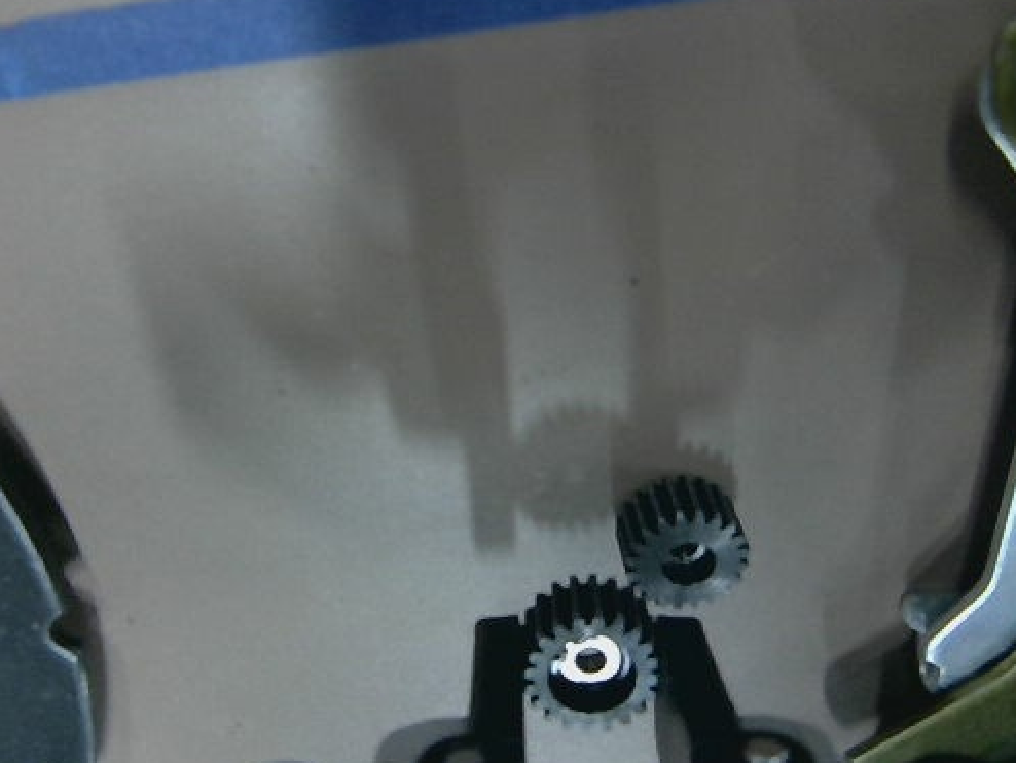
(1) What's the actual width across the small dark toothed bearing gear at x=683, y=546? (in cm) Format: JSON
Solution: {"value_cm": 2.0}
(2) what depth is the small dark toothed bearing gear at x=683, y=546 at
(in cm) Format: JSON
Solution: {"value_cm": 16.4}
